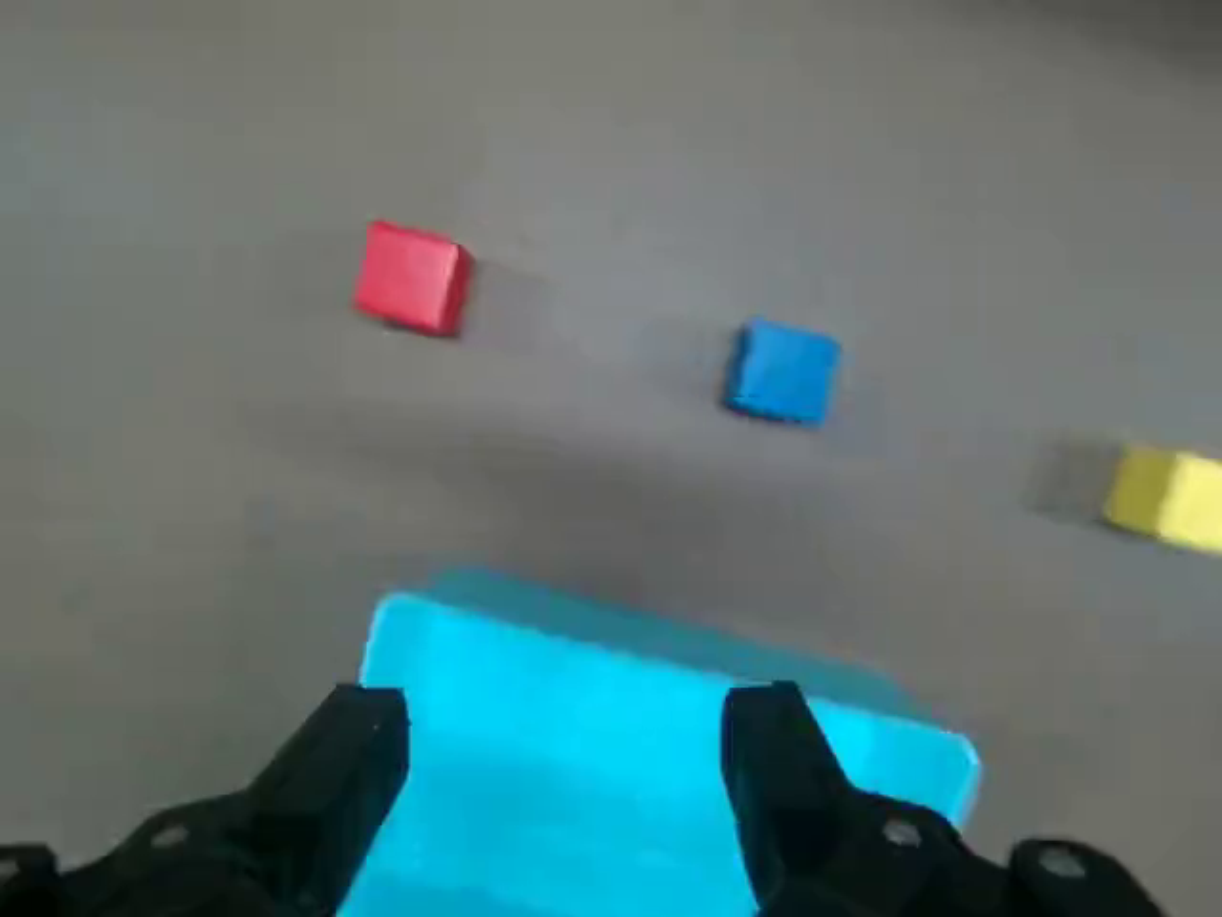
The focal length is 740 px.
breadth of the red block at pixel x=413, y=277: 56 mm
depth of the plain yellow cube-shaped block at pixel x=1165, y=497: 419 mm
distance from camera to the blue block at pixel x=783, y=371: 404 mm
